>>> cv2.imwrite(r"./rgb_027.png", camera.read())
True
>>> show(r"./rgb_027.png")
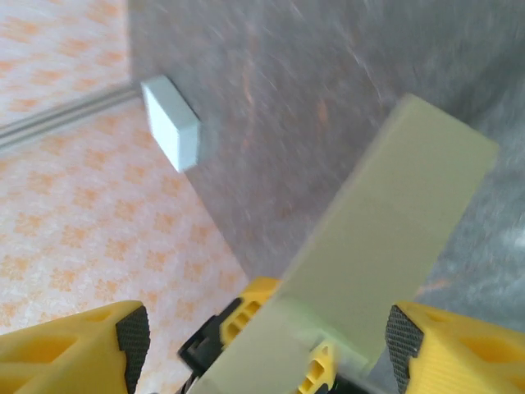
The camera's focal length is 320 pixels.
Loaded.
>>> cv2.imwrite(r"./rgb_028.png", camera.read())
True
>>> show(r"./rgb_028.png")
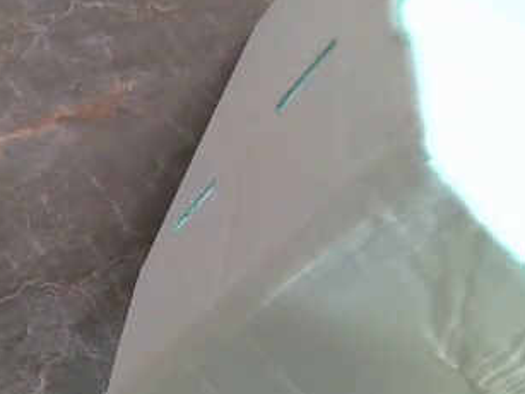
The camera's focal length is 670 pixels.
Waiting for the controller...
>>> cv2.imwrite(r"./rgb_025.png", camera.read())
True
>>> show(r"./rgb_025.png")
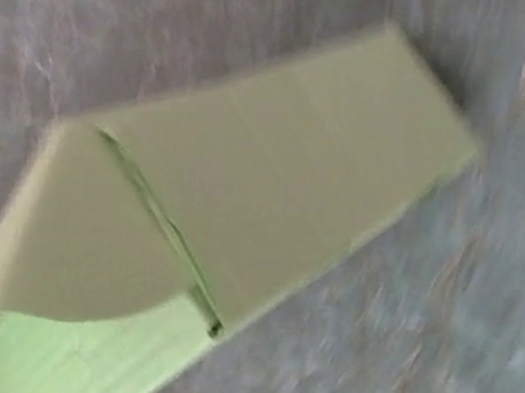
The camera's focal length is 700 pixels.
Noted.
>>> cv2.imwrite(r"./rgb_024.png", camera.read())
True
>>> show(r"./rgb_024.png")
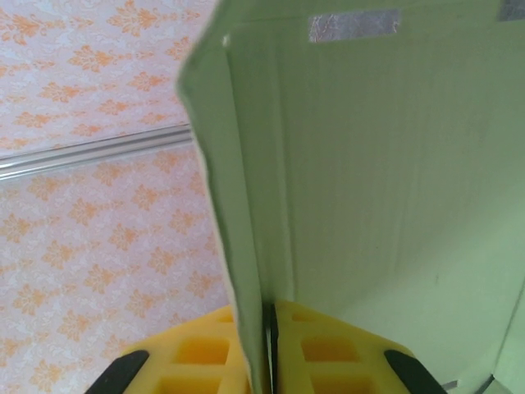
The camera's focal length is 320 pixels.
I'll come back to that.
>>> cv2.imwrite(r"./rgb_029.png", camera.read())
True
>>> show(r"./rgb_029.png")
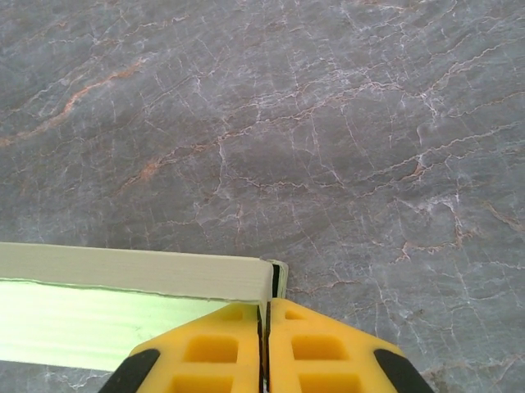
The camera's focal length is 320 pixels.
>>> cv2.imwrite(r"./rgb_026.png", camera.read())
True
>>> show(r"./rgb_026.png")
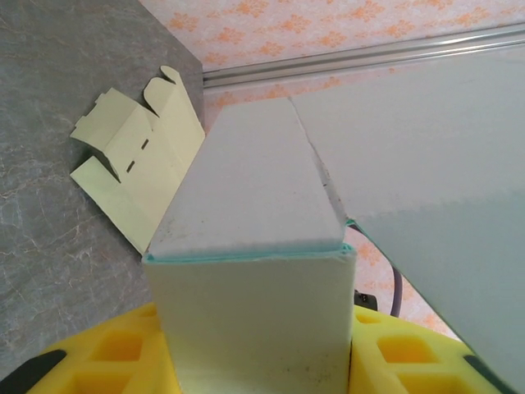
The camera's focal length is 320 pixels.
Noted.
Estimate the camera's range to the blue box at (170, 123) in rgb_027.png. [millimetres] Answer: 504
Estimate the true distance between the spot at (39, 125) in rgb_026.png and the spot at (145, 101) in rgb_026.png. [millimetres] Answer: 198
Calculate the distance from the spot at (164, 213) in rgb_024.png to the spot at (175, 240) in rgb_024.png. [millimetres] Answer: 63
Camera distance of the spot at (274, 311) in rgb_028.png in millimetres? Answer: 110
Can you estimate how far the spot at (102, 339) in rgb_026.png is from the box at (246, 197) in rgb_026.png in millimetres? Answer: 42
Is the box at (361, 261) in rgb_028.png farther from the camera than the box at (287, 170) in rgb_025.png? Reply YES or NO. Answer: NO
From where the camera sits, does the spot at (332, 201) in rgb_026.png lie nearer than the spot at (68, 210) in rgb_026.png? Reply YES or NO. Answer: YES
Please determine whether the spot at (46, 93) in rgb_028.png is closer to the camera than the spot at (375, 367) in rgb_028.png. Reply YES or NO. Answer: NO
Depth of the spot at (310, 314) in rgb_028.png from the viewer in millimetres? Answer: 109
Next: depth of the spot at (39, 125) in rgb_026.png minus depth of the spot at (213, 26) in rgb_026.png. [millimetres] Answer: -260
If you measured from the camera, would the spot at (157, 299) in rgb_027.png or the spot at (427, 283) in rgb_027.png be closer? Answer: spot at (427, 283) in rgb_027.png
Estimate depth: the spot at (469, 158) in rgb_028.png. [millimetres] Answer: 103
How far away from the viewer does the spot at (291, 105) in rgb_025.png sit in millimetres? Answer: 145
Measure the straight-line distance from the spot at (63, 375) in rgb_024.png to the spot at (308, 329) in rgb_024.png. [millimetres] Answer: 722
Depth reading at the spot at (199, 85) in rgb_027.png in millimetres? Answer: 448
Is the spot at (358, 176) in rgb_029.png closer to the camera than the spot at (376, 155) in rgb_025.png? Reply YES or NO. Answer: NO
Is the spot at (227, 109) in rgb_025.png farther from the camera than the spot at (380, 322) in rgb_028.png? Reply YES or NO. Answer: YES
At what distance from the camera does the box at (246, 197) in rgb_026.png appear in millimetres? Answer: 71
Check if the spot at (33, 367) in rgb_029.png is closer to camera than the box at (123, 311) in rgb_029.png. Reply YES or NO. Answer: NO
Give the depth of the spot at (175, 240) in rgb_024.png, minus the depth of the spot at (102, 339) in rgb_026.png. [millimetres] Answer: 629
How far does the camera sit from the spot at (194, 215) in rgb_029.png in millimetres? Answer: 233
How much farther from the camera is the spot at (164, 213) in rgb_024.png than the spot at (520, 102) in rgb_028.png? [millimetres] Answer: 582
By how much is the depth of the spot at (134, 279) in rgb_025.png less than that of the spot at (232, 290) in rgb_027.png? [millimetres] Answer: 731
